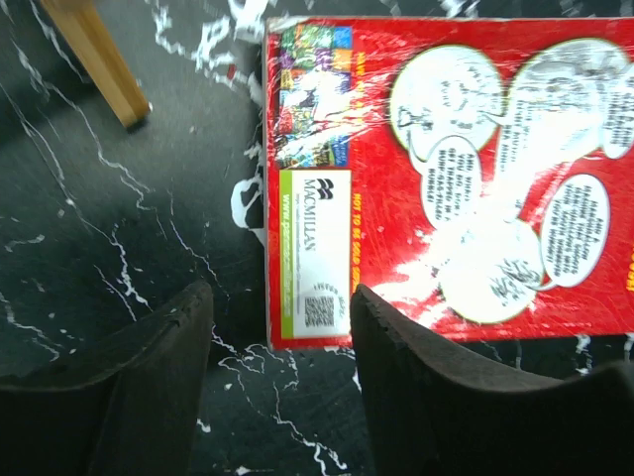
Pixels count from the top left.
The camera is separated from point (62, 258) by 6.2 inches.
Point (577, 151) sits 6.9 inches from the camera.
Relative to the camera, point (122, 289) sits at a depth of 6.6 inches.
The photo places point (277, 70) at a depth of 6.1 inches.
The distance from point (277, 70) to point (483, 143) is 3.3 inches.
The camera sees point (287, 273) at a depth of 6.6 inches.
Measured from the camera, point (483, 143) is 6.7 inches away.
